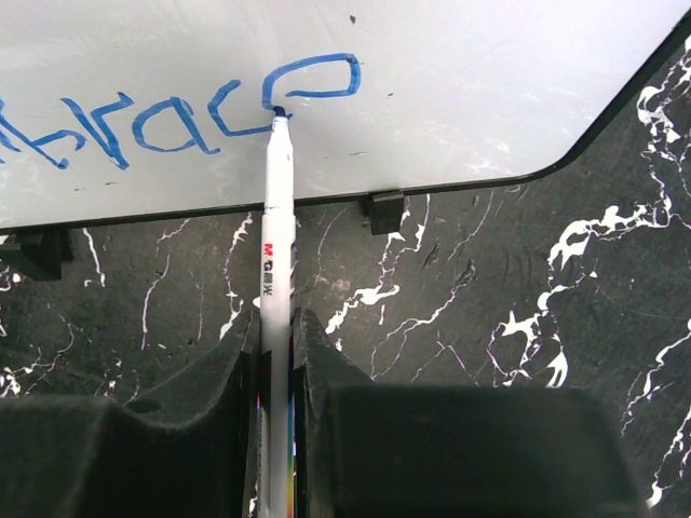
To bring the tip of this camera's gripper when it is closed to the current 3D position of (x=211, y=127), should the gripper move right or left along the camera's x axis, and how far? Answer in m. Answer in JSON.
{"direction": "left", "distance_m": 0.019}

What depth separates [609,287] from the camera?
0.259m

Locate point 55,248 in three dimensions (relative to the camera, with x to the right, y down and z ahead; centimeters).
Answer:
(-13.4, -0.5, 20.4)

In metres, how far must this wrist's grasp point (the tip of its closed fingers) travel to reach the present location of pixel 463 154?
0.089

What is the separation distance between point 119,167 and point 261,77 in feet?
0.219

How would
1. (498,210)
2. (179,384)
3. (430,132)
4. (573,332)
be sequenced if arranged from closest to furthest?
(179,384) < (430,132) < (498,210) < (573,332)

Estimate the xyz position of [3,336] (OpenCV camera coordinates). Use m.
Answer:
(-0.177, 0.040, 0.225)

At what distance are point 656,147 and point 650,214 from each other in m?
0.033

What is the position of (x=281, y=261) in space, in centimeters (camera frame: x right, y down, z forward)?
(-1.9, 0.1, 13.4)

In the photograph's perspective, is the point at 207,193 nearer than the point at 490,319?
Yes

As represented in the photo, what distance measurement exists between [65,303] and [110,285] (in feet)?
0.085

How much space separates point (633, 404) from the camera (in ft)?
0.921

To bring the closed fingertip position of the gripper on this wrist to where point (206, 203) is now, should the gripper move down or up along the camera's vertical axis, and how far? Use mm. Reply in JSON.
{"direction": "up", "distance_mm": 42}

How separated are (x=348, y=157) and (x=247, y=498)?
0.112m

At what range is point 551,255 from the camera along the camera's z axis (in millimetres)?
250

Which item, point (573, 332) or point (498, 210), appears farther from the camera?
point (573, 332)

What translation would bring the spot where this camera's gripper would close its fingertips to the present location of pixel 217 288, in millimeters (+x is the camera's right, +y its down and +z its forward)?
(-43, -4, 84)

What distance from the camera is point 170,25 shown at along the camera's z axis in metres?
0.103

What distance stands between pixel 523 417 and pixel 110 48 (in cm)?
11.7

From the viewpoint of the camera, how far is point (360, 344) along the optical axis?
0.821ft

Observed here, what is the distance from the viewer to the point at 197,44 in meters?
0.109

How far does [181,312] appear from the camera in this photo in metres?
0.233

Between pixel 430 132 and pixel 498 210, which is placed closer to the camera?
pixel 430 132

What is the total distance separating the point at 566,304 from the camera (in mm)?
258

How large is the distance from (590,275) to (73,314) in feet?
0.879

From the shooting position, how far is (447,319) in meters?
0.252

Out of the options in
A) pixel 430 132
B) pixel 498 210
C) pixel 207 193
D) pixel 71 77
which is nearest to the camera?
pixel 71 77
